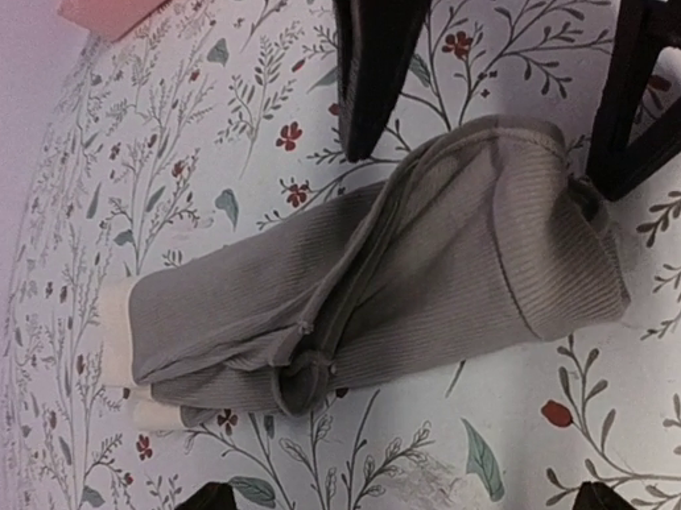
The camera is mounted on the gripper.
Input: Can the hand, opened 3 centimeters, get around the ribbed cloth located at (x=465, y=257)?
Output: no
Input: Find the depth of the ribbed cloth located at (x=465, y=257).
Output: approx. 13.7 centimeters
